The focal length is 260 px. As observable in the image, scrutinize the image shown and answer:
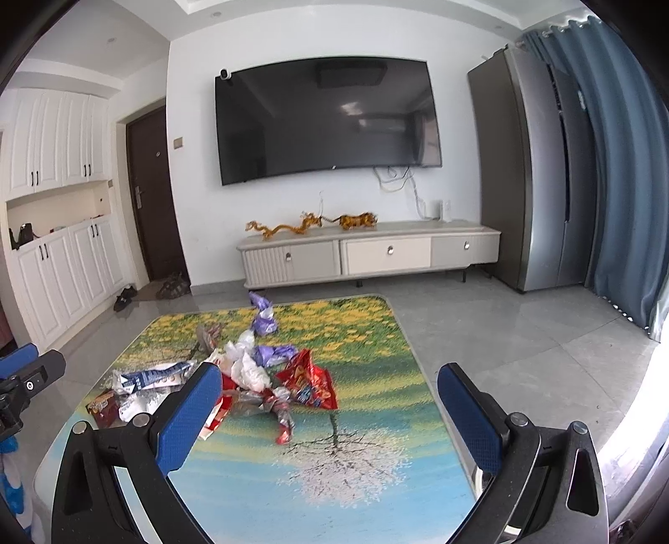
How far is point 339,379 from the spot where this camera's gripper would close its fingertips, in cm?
22.9

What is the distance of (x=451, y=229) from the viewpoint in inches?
61.45

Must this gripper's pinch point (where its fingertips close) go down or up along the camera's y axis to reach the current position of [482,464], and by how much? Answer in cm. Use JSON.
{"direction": "down", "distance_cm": 1.9}

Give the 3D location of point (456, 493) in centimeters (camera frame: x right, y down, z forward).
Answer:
(11.7, 18.7, 16.2)

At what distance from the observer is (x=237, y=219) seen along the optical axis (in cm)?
173.1

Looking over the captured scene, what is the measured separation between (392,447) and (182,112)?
228.1 cm

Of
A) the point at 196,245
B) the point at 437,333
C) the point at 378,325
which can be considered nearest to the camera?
the point at 378,325

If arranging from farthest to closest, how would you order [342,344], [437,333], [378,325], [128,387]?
[437,333] > [378,325] > [342,344] > [128,387]

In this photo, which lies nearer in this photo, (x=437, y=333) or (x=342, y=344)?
(x=342, y=344)

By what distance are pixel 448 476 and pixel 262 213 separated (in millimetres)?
1803

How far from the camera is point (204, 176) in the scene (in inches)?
63.00

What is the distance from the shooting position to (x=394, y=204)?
1.75 metres

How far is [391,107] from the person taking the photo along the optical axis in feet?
4.59

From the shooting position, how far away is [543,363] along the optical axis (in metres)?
0.83

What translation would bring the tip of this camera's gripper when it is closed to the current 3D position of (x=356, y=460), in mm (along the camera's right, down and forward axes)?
(25, 136, 93)

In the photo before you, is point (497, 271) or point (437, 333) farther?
point (497, 271)

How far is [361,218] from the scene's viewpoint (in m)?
1.65

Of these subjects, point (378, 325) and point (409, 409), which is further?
point (378, 325)

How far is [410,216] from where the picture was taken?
5.863 feet

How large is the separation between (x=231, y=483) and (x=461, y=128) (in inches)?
88.72

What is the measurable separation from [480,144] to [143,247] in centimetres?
348.8

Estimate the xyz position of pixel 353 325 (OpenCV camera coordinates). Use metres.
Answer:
(0.042, 0.063, 0.471)

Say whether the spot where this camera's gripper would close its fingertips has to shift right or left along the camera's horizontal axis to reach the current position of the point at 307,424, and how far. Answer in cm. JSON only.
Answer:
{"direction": "left", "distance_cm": 2.7}

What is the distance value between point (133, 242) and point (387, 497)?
10.276 ft

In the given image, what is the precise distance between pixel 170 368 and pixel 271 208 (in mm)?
1583

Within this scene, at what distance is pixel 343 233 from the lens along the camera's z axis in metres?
1.58

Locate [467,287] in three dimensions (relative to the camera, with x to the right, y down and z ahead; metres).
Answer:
(0.956, -0.028, 1.620)
